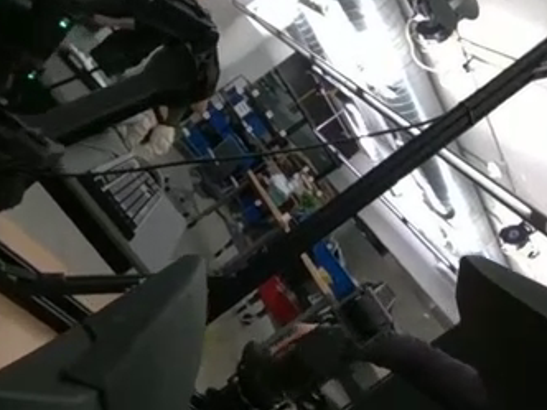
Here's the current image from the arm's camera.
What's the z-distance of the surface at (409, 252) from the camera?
~5.12 m.
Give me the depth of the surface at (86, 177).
~1.01 m.
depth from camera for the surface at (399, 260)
~5.09 m.
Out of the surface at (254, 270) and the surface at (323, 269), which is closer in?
The surface at (254, 270).
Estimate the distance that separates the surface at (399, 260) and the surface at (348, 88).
~1.73 m.
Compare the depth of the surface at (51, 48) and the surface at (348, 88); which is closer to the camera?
The surface at (51, 48).
